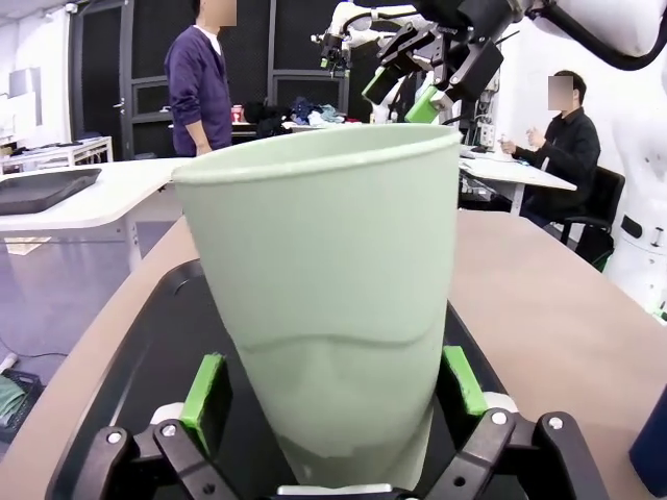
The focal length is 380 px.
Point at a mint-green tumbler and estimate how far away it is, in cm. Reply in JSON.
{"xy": [323, 229], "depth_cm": 7.5}
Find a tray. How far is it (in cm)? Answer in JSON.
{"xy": [35, 193], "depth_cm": 61.1}
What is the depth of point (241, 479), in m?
0.170
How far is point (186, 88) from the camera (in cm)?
136.9
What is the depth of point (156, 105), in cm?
387.8
